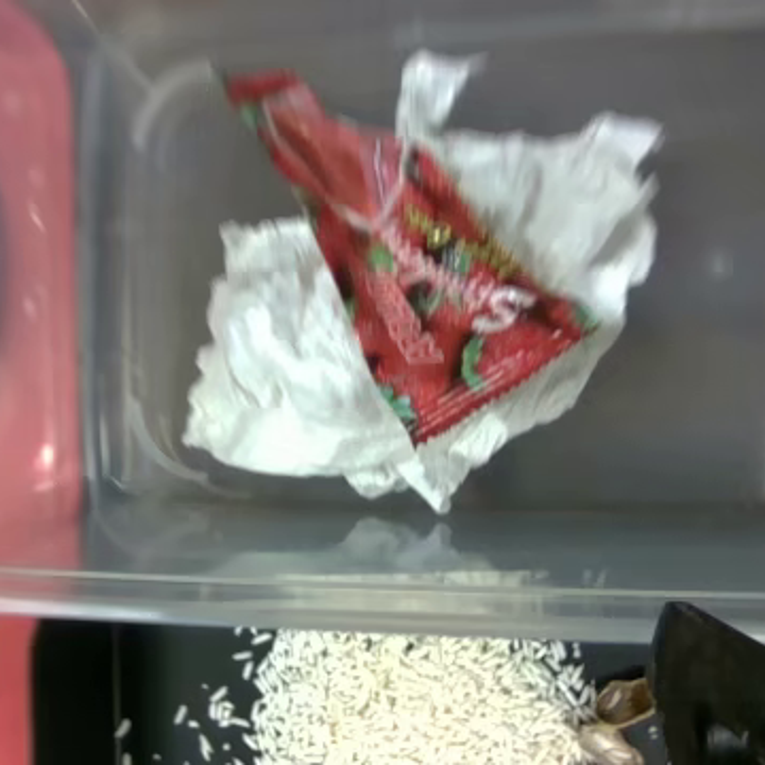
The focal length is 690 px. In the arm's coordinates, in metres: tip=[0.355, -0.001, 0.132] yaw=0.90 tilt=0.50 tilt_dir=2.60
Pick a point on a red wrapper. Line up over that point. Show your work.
Red wrapper: pixel (460, 326)
Where the gripper would land: (348, 520)
Error right in the image: about 0.029 m
Error up in the image: about 0.055 m
Image right, in the arm's axes = (cos(yaw), sin(yaw)) = (cos(0.90), sin(0.90)) = (0.622, 0.783)
Image up, in the arm's axes = (-sin(yaw), cos(yaw)) = (-0.783, 0.622)
Move = error right * image right + error up * image up = 0.029 * (0.622, 0.783) + 0.055 * (-0.783, 0.622) = (-0.025, 0.057) m
Target = tip + move = (0.355, -0.001) + (-0.025, 0.057) = (0.330, 0.056) m
Distance to move = sqrt((-0.025)^2 + 0.057^2) = 0.062 m
Lined up before the move (within 0.02 m)? 0.062 >= 0.02, so no
